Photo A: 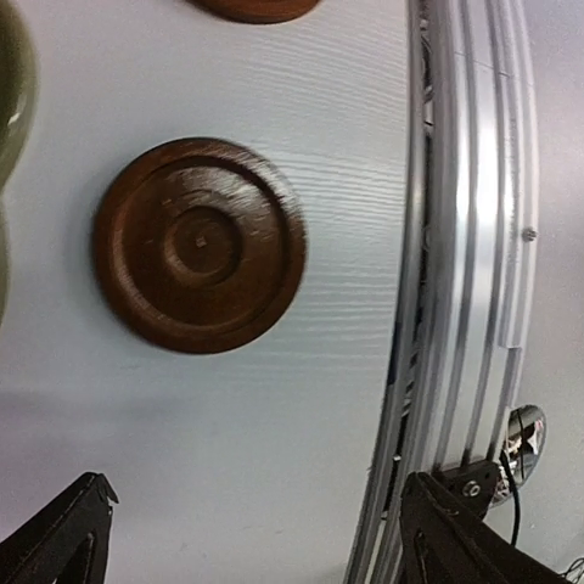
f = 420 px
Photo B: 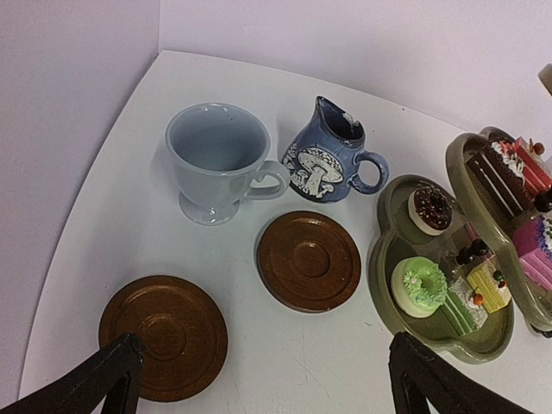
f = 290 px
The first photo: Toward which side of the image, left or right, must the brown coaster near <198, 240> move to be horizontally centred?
right
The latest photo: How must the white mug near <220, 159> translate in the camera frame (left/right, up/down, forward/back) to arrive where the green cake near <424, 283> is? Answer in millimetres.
220 right, then 131 down, then 4 back
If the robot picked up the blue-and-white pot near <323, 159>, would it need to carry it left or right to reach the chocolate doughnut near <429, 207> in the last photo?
right
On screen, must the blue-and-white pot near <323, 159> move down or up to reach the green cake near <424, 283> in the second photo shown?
down
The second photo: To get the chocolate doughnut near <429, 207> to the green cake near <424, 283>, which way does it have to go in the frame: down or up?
down
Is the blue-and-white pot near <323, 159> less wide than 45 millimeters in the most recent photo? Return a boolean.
false
